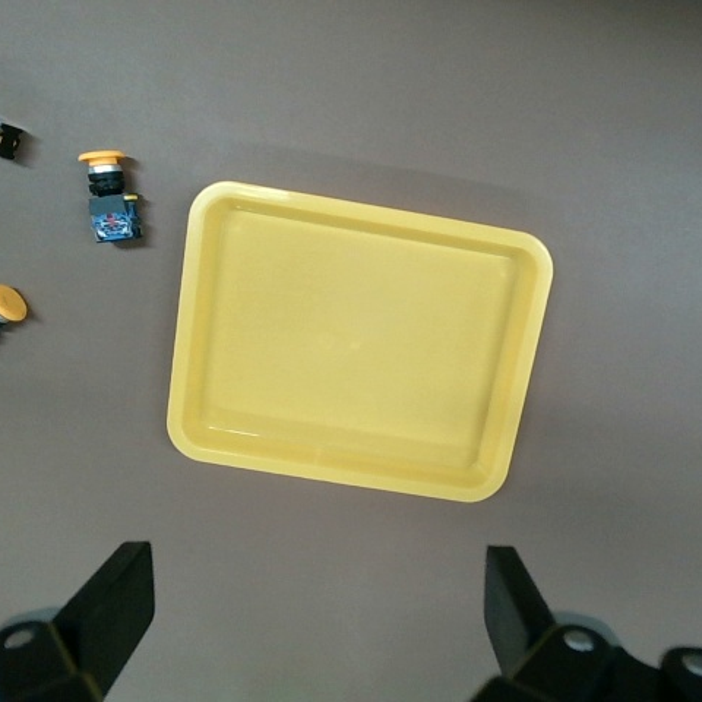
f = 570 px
- the yellow tray width estimate: 0.332 meters.
- the yellow tray depth (from camera): 0.553 meters.
- distance camera to the yellow button at <3, 299>: 0.520 meters.
